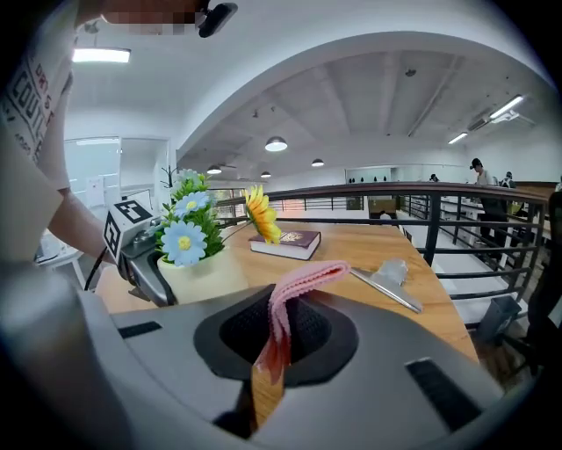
Compare the depth of the point at 171,147 and the point at 255,274. Which is farther? Tell me briefly.
The point at 171,147.
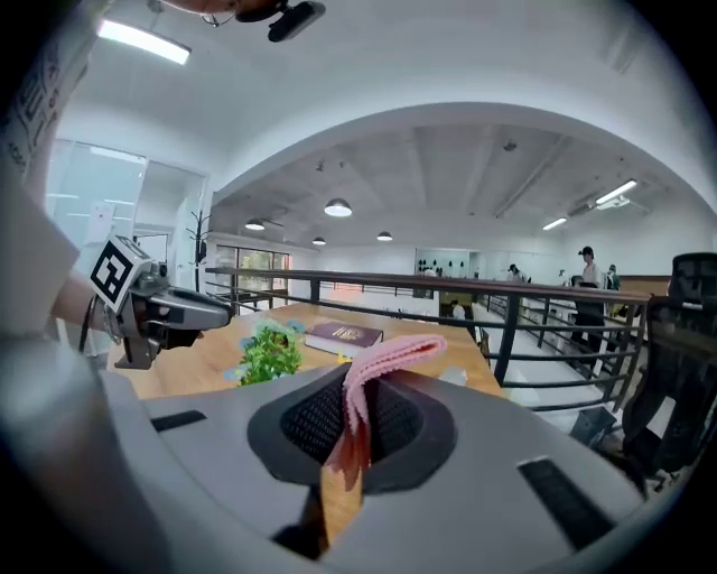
Compare the depth of the point at 406,333 and the point at 278,163. Which is farther? Tell me briefly.
The point at 278,163.
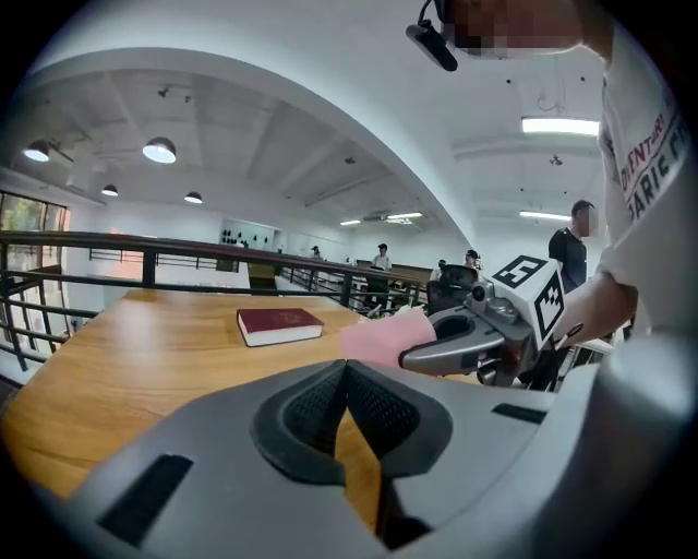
Compare the depth of the point at 238,158 and the point at 252,346. Which is farther? Tell me briefly.
The point at 238,158.
